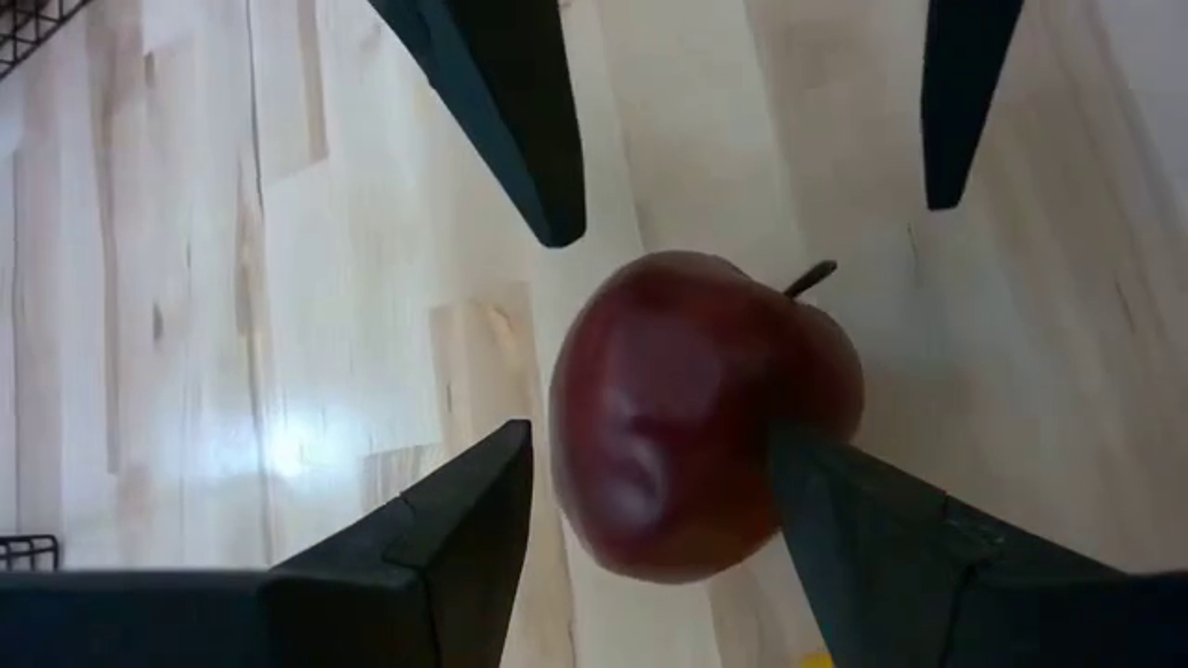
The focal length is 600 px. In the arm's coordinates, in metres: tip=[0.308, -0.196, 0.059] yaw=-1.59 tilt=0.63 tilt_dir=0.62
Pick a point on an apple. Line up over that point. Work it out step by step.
Apple: pixel (706, 418)
Where the gripper would land: (664, 443)
Offset right in the picture ≈ 0.008 m
Offset up in the picture ≈ 0.005 m
Picture right, in the arm's axes = (cos(yaw), sin(yaw)) = (cos(-1.59), sin(-1.59)) = (-0.019, -1.000)
Picture up, in the arm's axes = (-sin(yaw), cos(yaw)) = (1.000, -0.019)
Move = offset right × picture right + offset up × picture up = 0.008 × (-0.019, -1.000) + 0.005 × (1.000, -0.019) = (0.005, -0.008) m
Goal = tip + move = (0.308, -0.196) + (0.005, -0.008) = (0.313, -0.204) m
Length of the move = √(0.005² + (-0.008)²) = 0.009 m
Lined up already (within 0.02 m)? 0.009 < 0.02, so yes
